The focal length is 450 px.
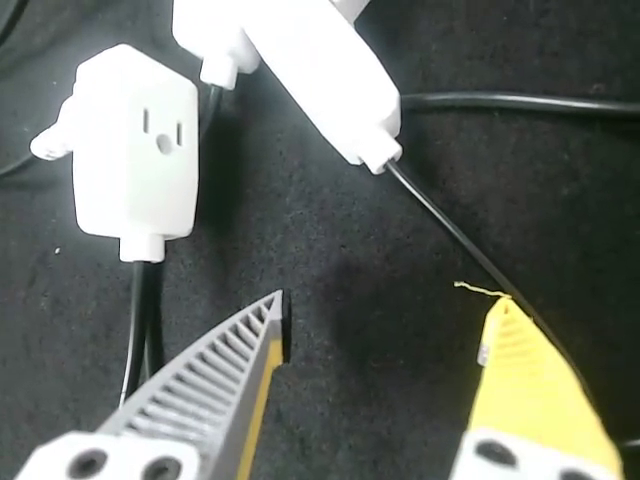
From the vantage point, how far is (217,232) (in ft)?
0.487

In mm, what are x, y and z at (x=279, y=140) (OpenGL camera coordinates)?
(-9, 30, -144)

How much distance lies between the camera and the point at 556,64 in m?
0.123

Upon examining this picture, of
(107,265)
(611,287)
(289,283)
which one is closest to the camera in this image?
(611,287)

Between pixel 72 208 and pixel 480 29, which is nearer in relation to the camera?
pixel 480 29

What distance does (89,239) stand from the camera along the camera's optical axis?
0.536ft

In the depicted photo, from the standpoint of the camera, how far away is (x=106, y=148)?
0.118m

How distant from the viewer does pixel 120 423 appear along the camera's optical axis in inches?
3.18

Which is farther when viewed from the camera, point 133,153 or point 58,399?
point 58,399

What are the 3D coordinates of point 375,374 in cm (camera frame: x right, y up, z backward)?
(1.9, -4.0, -13.1)

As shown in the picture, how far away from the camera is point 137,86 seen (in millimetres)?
122

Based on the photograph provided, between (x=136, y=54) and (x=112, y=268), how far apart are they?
0.243 feet

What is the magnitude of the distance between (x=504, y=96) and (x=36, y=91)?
166 millimetres

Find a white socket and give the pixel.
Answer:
(132, 150)

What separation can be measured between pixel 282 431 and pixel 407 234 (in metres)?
0.070

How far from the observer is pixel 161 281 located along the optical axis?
0.502ft

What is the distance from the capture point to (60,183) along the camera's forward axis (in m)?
0.169

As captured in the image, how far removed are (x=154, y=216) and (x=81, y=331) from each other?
0.067 m
